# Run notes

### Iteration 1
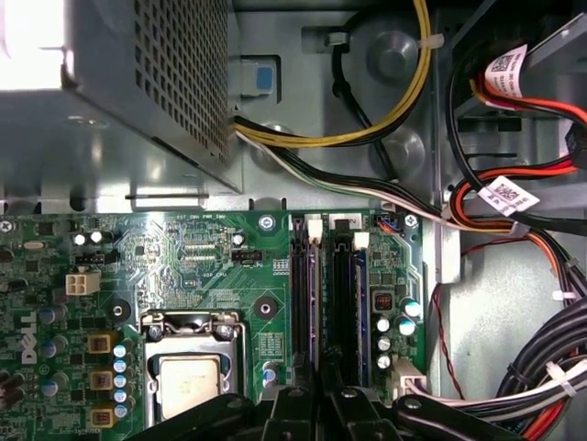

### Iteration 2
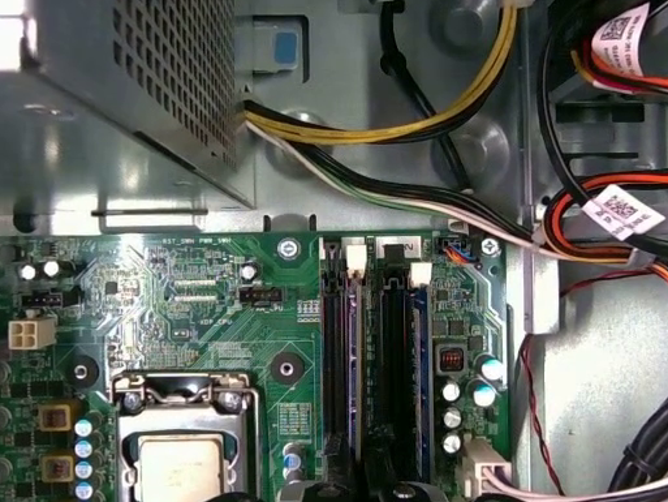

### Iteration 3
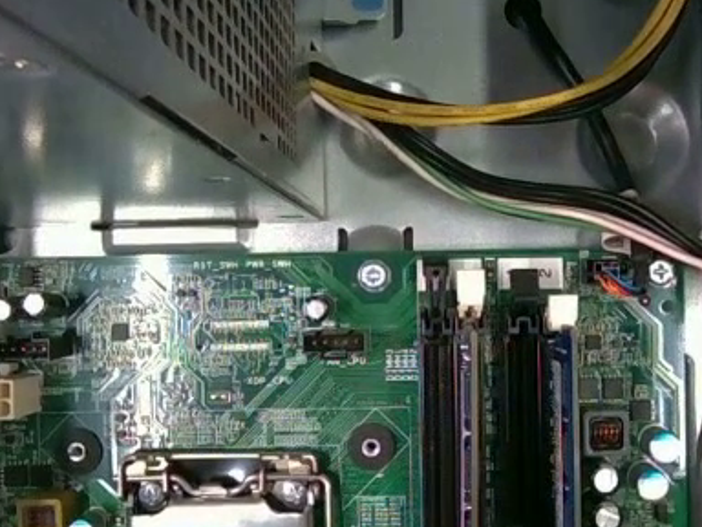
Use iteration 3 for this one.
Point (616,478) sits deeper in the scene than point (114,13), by 100 mm.
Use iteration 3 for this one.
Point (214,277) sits 189 mm from the camera.
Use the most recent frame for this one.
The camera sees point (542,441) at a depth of 165 mm.
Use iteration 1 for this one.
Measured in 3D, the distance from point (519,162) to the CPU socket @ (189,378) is 201 mm.
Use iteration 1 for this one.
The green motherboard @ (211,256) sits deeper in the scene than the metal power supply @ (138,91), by 121 mm.
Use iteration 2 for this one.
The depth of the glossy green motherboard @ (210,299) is 186 mm.
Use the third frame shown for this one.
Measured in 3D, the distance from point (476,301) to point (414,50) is 74 mm.
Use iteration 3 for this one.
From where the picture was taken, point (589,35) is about 190 mm away.
